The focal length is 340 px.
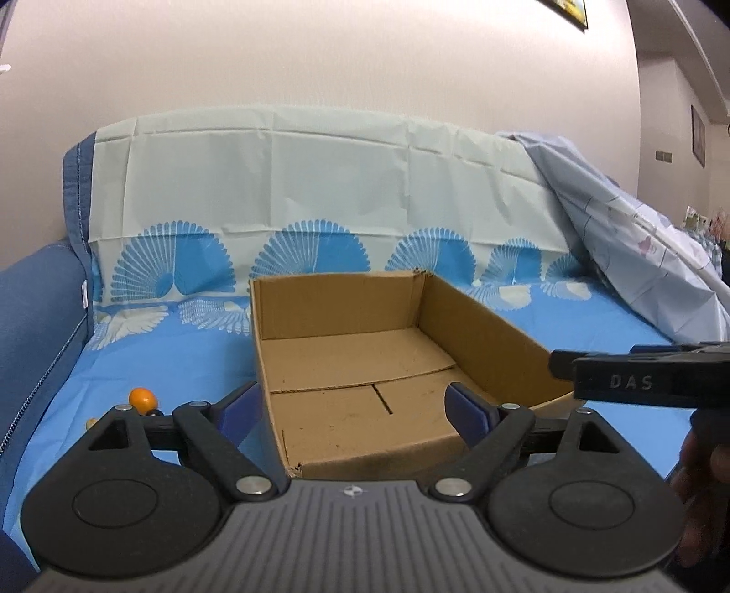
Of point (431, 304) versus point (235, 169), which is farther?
point (235, 169)

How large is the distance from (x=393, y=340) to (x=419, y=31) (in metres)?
0.933

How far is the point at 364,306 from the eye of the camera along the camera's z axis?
1.757ft

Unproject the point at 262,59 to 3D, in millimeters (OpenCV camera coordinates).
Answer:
(-239, -630, 681)

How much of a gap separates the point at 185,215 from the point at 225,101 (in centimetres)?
34.2

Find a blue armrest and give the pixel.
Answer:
(37, 319)

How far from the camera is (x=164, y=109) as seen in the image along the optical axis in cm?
64.3

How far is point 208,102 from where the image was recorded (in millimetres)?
679

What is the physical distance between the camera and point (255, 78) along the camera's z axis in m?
0.695

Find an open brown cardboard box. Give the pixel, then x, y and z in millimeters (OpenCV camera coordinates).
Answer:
(338, 305), at (-26, 0, 521)

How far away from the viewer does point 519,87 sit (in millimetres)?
937

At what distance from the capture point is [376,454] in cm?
19.3

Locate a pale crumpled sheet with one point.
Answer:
(639, 255)

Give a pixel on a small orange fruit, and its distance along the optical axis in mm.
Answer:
(142, 397), 352 mm

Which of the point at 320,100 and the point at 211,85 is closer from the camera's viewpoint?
the point at 211,85

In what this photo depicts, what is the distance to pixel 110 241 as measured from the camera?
1.784 ft

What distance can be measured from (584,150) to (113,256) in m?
1.700

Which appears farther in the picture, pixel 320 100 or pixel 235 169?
pixel 320 100

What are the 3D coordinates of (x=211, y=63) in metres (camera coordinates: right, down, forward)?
(-0.363, -0.613, 0.641)

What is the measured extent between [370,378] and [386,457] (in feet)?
0.810

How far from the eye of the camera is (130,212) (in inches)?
21.80
